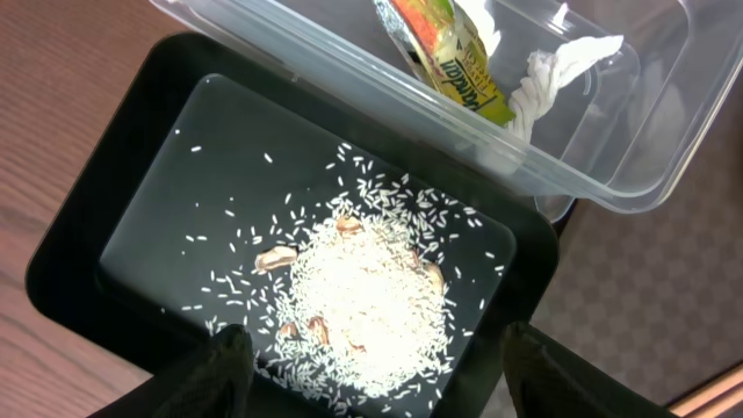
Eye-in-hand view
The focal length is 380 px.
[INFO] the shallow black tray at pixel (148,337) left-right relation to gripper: left
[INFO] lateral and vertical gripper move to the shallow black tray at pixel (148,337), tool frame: left: 15 cm, down: 11 cm
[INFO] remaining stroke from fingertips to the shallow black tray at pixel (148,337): 11 cm
